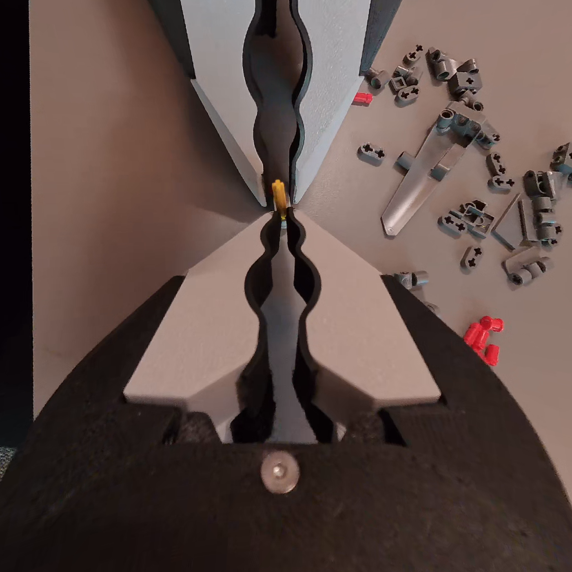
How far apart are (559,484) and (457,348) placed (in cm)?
2.7

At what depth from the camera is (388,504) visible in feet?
0.167

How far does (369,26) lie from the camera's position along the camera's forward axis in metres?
0.102

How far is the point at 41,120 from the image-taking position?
0.485 feet

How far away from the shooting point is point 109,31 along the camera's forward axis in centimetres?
15.5

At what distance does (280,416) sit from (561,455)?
0.146m

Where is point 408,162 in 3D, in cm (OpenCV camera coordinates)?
(6.7, -6.9, 17.2)

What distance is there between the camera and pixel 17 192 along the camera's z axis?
0.221 meters

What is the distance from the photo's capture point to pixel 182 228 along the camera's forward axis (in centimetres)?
15.6

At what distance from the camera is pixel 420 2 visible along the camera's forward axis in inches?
7.43

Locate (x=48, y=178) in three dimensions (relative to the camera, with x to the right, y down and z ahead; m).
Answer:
(-0.111, -0.051, 0.147)

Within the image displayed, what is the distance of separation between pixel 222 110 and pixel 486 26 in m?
0.202

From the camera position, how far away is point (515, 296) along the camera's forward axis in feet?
0.602

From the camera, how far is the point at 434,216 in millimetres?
179

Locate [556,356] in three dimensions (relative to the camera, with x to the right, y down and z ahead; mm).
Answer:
(146, 35, 184)
